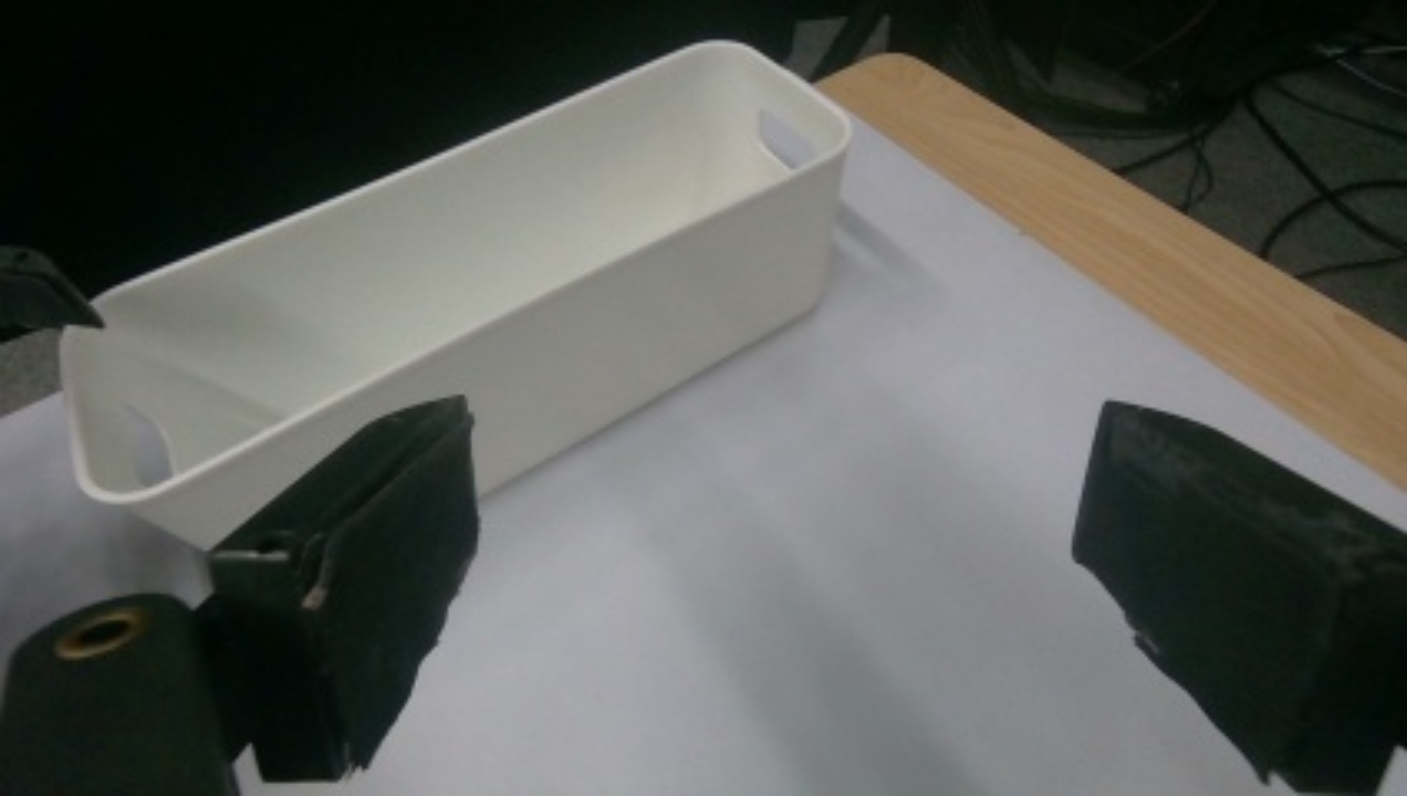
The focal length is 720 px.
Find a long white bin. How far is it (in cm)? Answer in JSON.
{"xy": [516, 316], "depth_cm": 23.3}
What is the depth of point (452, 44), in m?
1.112
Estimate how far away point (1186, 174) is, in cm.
134.0
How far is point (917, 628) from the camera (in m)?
0.256
